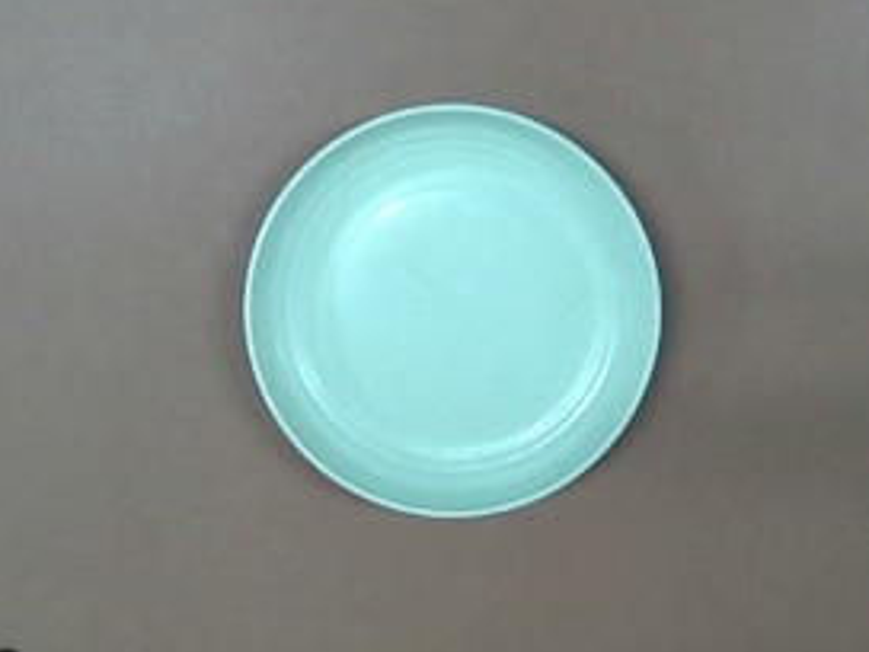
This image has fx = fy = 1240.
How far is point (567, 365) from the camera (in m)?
0.615
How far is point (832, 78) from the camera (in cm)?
60.6
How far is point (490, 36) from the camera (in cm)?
60.6
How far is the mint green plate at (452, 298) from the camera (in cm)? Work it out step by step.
Physical span ≈ 19.8 cm
Edge pixels: (247, 311), (659, 311)
Span in pixels = 659 - 247 = 412 px
Distance = focal length * physical span / span in pixels = 1240 * 19.8 / 412 = 59.6 cm
